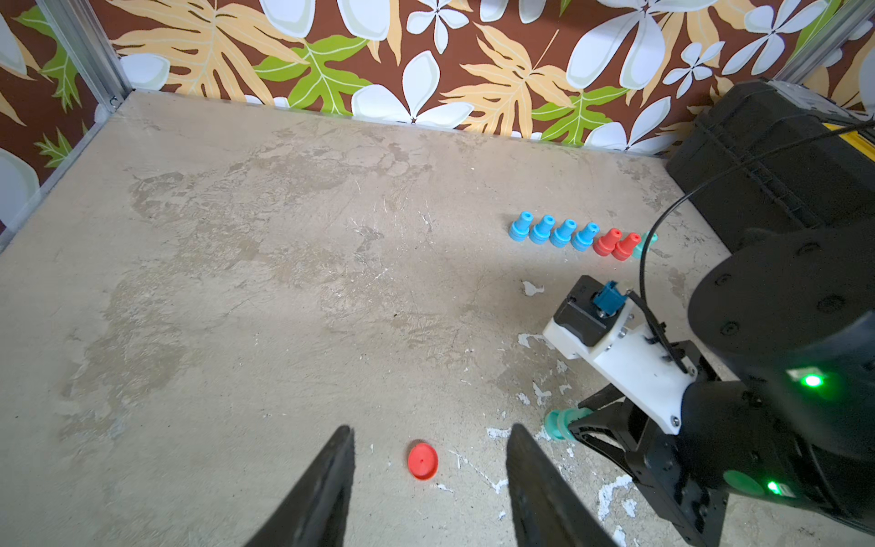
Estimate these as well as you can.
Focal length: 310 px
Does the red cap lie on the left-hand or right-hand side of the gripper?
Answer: left
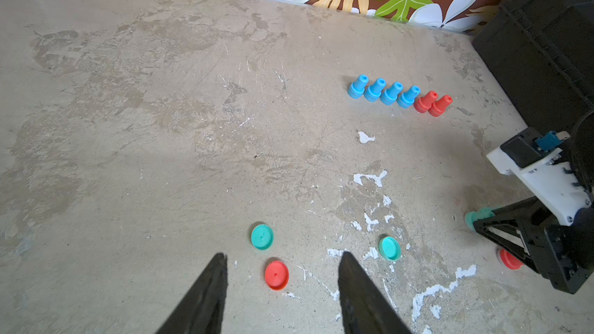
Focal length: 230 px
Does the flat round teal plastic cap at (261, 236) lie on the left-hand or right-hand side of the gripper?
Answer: left
